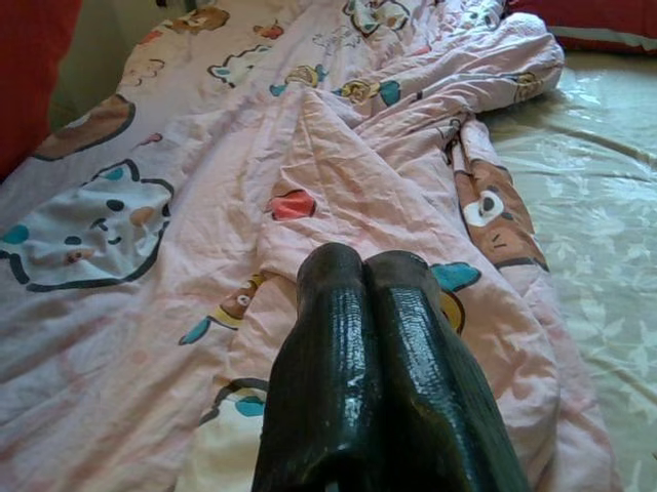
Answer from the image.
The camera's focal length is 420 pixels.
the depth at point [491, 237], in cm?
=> 46.3
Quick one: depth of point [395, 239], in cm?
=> 42.9
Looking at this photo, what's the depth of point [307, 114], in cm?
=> 57.0
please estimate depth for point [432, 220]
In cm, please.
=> 43.7
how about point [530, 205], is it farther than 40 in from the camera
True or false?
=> false
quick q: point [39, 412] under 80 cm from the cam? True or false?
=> true
